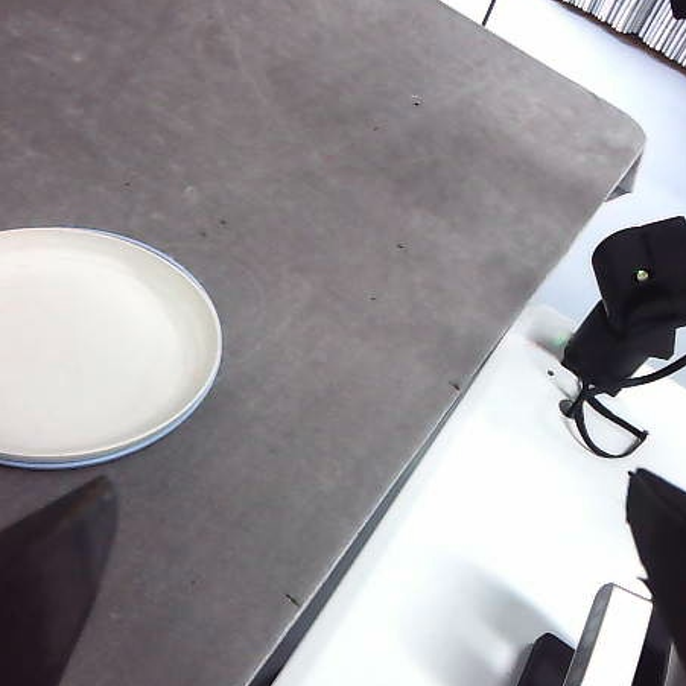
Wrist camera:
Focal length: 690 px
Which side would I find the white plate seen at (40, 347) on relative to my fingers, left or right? Should be left.
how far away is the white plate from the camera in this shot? Roughly 475 millimetres from the viewpoint.
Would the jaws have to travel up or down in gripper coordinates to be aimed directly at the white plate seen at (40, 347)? The gripper should go down.
